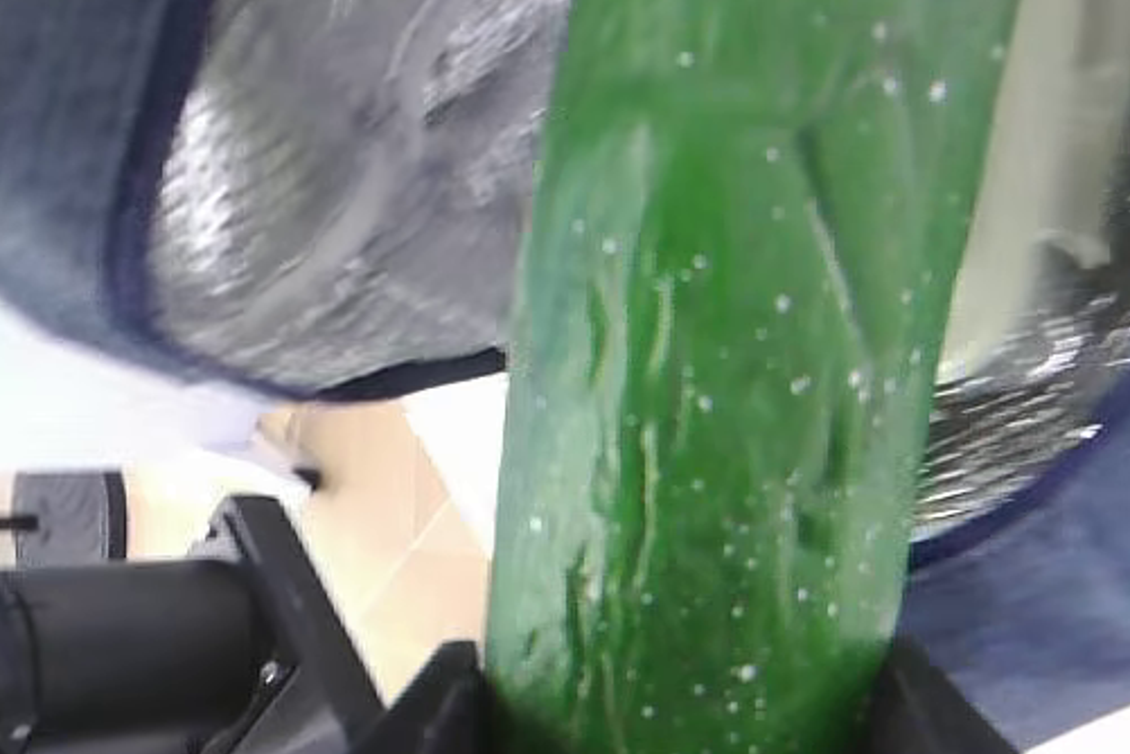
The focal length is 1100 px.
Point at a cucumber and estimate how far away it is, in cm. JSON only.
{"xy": [763, 159], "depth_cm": 8.4}
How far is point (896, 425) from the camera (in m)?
0.096
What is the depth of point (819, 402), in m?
0.090
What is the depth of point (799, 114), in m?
0.084
